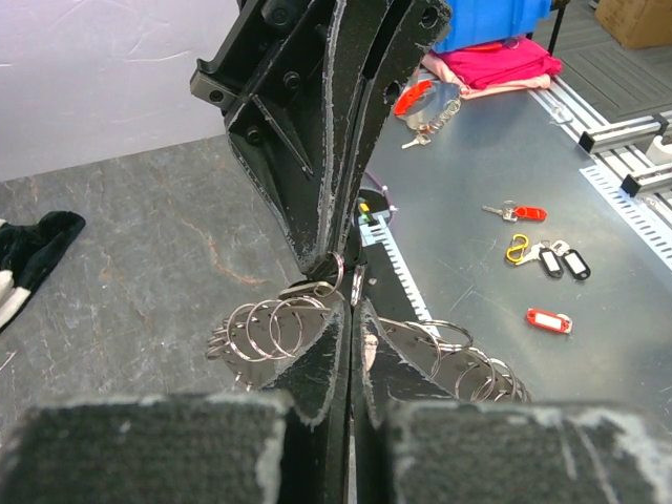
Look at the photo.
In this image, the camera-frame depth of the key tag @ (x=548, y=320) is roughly 54cm.
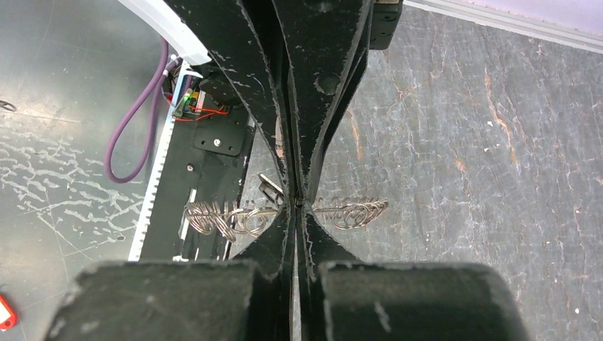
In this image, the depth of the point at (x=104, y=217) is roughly 42cm.
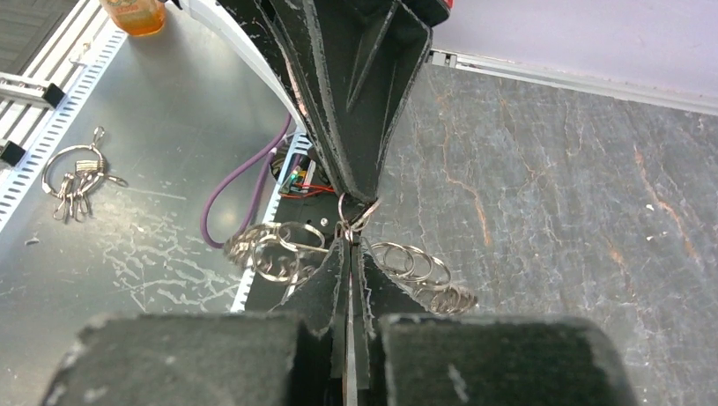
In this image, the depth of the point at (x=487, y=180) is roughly 54cm.
